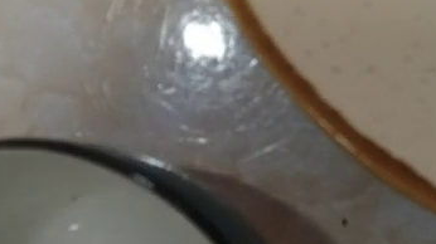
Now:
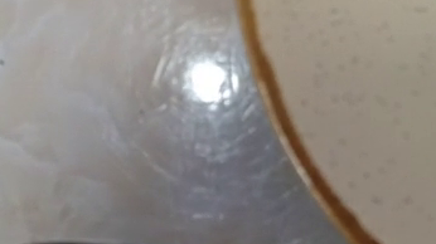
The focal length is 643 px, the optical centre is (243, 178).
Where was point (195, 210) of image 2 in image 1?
[165, 120]
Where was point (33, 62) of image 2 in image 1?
out of view
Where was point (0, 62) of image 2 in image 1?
out of view
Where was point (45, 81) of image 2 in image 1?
out of view
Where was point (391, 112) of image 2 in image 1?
out of view
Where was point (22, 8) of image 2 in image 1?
out of view
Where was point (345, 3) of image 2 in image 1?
out of view
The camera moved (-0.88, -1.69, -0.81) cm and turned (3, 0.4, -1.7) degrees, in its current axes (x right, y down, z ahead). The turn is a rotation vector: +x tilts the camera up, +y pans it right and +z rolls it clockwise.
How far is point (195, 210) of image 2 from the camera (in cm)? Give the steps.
In image 1: (165, 120)
Lens distortion: small
Without the rotation = (165, 120) rotated by (-3, -0.4, 1.7) degrees = (162, 151)
Disparity in y = 151 - 210 = -59 px
Pixels from centre = 151 - 178 = -27 px
Depth = (focal length × move down - pixels from centre × move ahead) / disparity = (643 × (-1.69) - (-27) × (-0.81)) / (-59) = (-1086.67 - 21.87) / (-59) = -1108.54 / (-59) = 18.8 cm
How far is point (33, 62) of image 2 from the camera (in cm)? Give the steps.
In image 1: out of view, so can't triangulate
Depth by eye ≈ 19.6 cm
